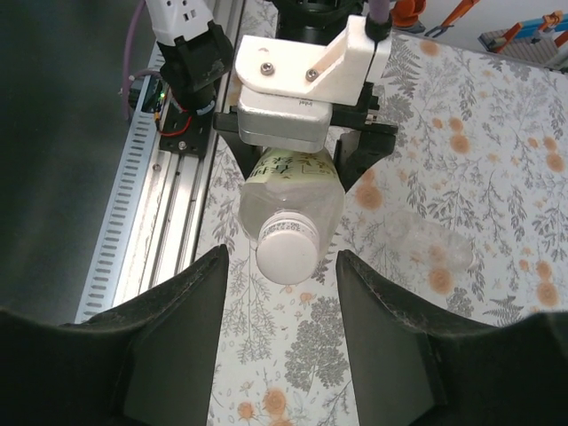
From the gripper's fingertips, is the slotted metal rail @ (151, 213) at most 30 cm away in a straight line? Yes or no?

No

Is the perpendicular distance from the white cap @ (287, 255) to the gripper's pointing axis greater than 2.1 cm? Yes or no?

No

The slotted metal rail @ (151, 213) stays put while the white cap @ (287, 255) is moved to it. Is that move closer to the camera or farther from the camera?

Farther

